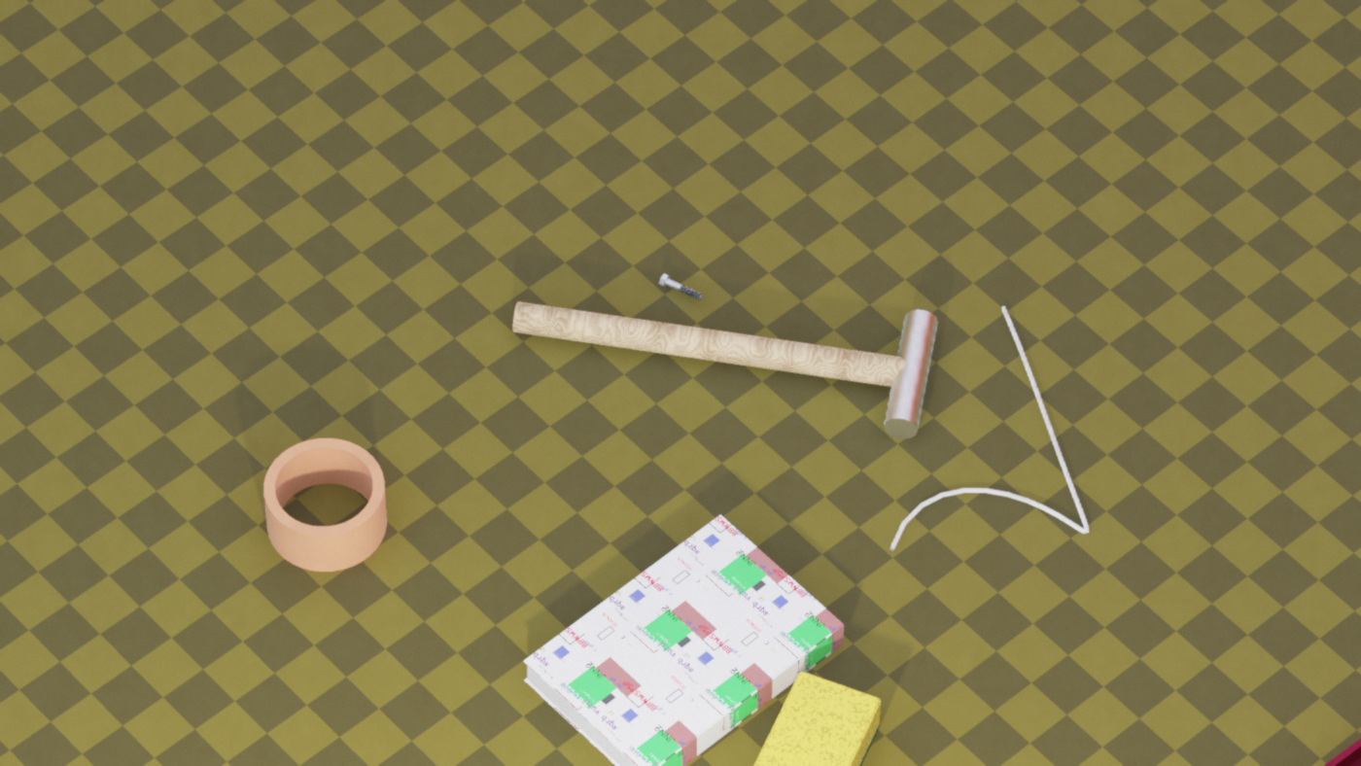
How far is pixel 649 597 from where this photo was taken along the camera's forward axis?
165.79 inches

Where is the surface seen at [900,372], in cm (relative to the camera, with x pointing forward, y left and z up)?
(434.6, -17.5, 0.8)

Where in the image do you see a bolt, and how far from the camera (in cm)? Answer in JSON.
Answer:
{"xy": [679, 287], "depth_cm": 441.9}

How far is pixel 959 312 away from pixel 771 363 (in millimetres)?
166

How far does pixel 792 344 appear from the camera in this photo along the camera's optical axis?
4361 mm

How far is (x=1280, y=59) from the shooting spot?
15.013 ft

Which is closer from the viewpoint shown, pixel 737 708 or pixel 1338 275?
pixel 737 708

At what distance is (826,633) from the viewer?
4.192 metres

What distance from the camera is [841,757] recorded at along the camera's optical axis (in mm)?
4109

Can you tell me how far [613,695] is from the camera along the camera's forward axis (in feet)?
13.636

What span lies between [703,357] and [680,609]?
25.5cm

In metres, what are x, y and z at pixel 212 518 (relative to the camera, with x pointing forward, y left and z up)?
(4.287, 0.366, -0.106)

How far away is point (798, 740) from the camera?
411.9 cm

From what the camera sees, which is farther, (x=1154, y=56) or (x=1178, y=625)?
(x=1154, y=56)

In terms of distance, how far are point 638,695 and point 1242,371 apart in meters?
0.585

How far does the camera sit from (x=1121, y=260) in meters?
4.447

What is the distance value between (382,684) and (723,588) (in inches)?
10.71
